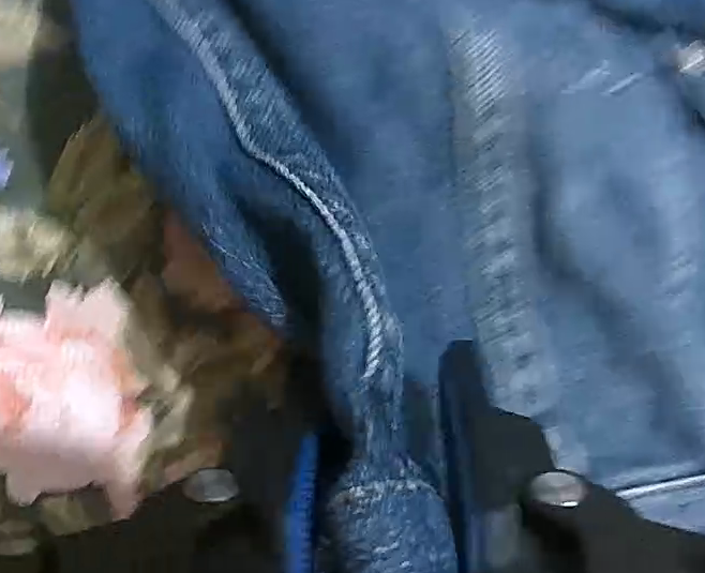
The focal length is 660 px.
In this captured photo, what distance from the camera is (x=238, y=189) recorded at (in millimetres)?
128

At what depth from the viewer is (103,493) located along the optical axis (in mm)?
145

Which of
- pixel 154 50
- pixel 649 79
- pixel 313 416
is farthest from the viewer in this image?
pixel 649 79

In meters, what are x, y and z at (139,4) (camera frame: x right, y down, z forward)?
(-0.051, -0.064, 0.138)

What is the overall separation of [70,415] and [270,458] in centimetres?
8.1

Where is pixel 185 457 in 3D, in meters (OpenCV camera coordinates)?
(-0.041, 0.042, 0.154)

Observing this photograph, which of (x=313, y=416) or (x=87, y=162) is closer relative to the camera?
(x=313, y=416)

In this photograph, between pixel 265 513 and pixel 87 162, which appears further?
pixel 87 162

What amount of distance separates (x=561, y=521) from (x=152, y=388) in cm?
11.0

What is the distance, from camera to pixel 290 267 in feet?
0.410

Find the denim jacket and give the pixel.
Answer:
(559, 108)

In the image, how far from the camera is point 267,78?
0.138 metres

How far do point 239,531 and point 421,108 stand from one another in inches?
4.26

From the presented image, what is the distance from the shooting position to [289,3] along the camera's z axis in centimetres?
14.6

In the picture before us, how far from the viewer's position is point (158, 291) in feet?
0.545

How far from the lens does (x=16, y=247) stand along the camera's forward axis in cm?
15.9

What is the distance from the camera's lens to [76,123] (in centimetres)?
17.7

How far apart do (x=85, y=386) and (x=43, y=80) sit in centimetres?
9.5
